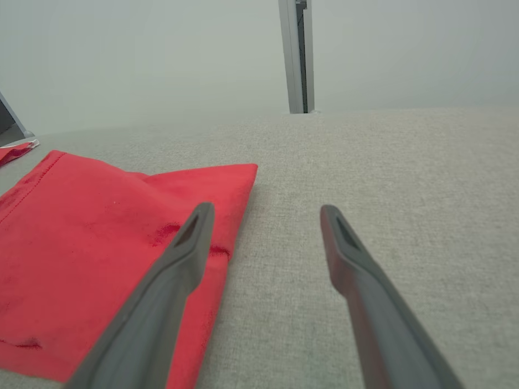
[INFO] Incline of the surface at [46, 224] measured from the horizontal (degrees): 10
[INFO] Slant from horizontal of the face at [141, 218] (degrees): 41
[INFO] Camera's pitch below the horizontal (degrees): 40
